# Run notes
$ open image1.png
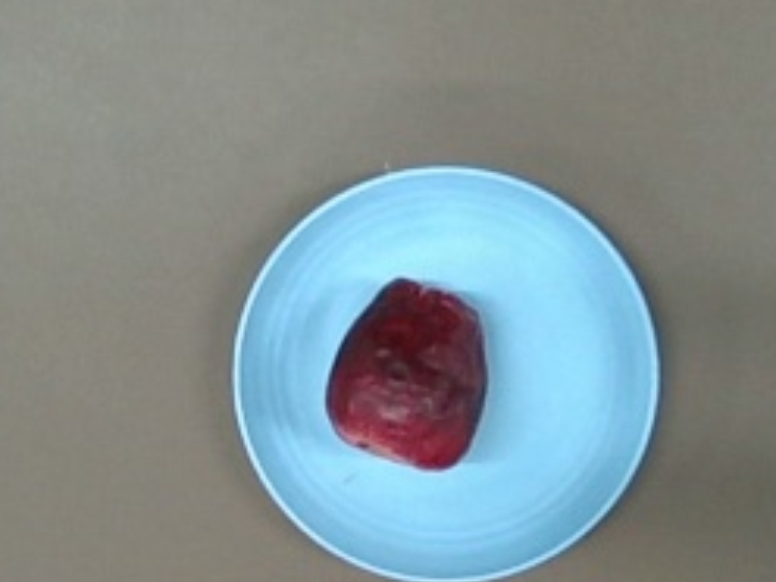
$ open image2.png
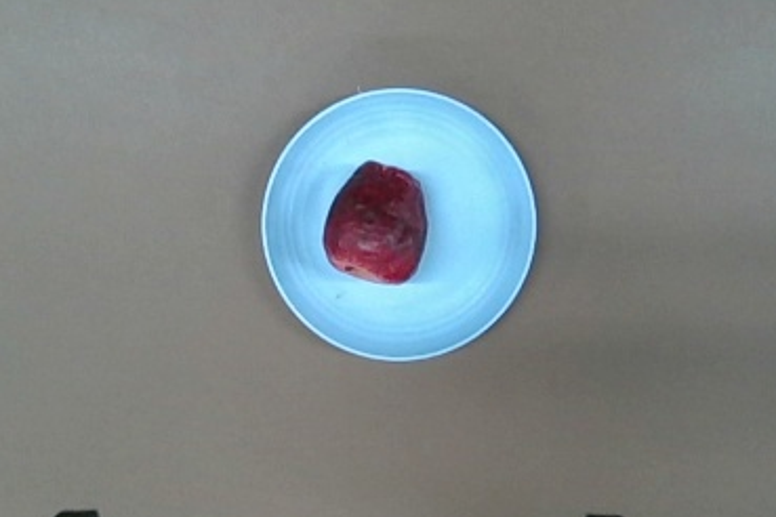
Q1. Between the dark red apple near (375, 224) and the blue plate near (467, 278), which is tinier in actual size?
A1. the dark red apple

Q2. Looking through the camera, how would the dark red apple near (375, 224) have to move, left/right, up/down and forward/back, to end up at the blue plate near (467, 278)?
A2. 2.6 inches right, 1.5 inches down, 3.2 inches forward

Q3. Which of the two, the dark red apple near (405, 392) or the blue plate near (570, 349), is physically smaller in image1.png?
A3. the dark red apple

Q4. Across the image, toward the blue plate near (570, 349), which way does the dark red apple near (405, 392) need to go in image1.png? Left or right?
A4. right

